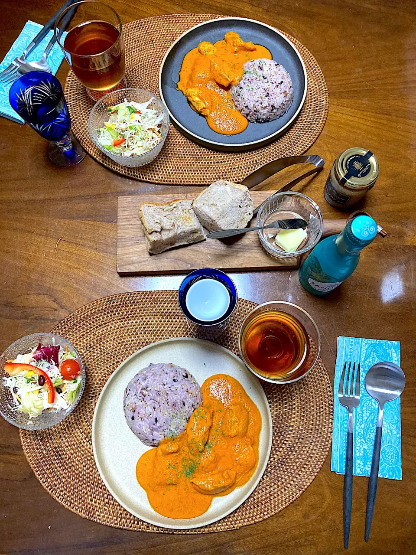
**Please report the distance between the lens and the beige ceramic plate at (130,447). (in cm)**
around 61.4 cm

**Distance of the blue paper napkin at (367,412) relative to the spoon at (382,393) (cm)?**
around 2.9 cm

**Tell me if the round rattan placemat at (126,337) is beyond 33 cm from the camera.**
yes

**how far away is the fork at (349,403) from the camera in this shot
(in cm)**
around 61.8 cm

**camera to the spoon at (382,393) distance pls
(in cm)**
around 61.7 cm

